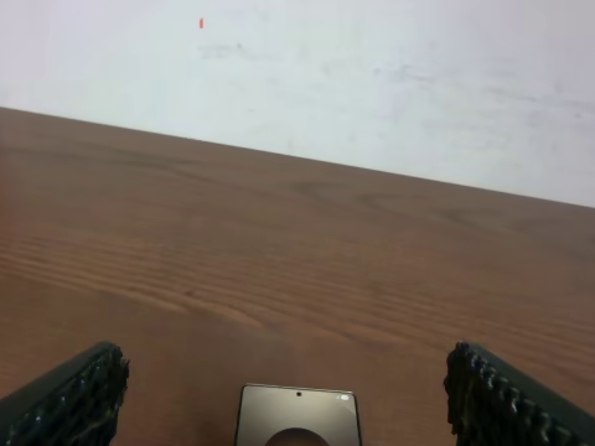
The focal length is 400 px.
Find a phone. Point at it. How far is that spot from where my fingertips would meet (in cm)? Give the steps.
Where the fingertips would meet: pixel (285, 365), depth ≈ 9.5 cm
Phone: pixel (290, 415), depth ≈ 24.7 cm
Ahead = object depth - fingertip depth = 24.7 - 9.5 = 15.2 cm
Right of the fingertips ≈ 0.1 cm
Down from the fingertips ≈ 8.5 cm
Total distance = √(ahead² + right² + down²) = √(15.2² + 0.1² + 8.5²) = 17.4 cm
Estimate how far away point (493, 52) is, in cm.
51.3
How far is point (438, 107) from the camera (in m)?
0.55
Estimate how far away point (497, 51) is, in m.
0.51
